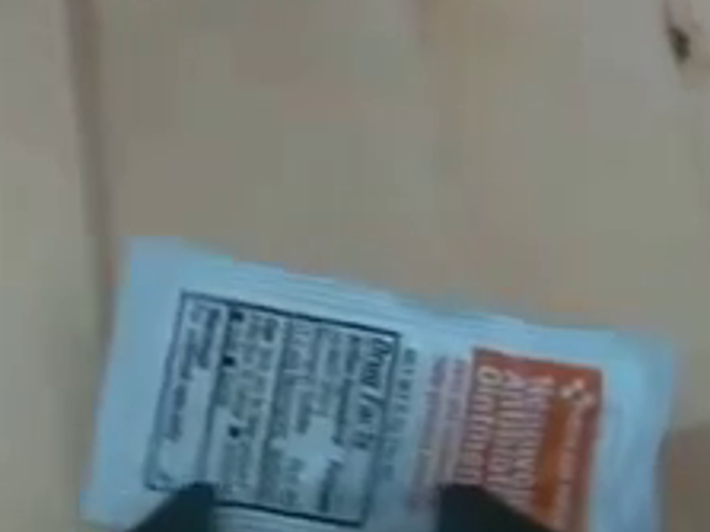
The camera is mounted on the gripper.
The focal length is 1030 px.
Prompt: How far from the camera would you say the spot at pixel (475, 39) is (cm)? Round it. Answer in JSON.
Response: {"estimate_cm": 12}

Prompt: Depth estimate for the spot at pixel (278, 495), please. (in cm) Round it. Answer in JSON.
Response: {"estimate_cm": 10}

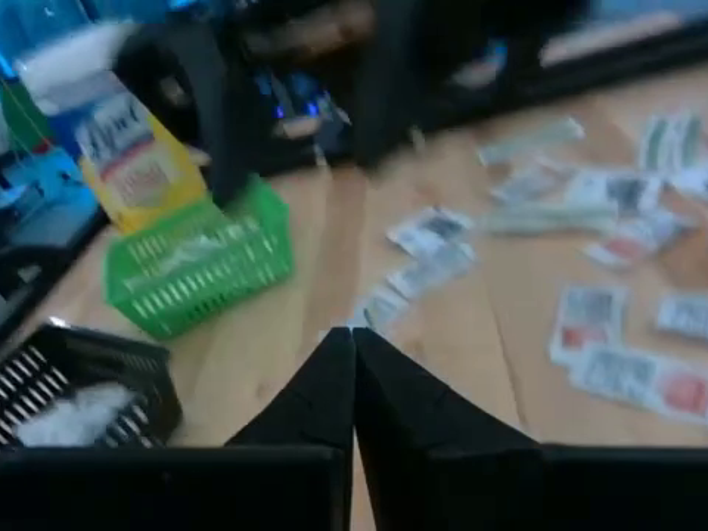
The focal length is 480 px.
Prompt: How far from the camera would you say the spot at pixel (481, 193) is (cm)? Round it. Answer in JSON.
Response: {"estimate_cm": 41}

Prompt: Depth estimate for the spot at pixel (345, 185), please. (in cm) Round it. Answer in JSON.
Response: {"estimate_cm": 50}

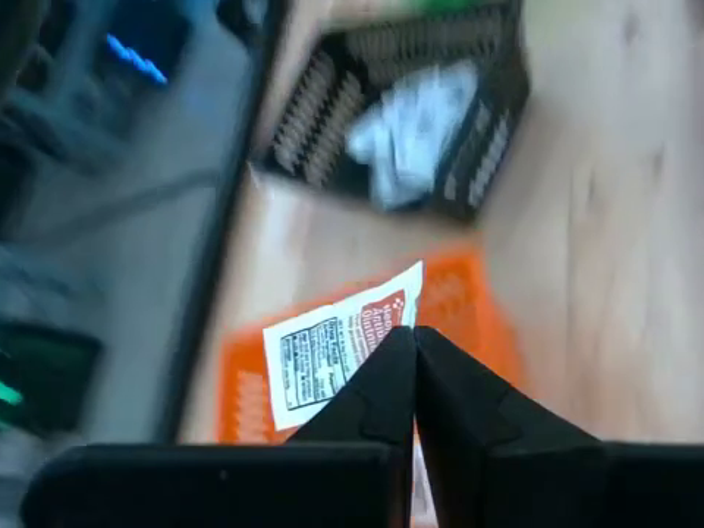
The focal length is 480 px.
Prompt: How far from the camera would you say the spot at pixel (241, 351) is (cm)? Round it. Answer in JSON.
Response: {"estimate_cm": 25}

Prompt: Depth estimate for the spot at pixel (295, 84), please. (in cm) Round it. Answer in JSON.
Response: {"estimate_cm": 32}

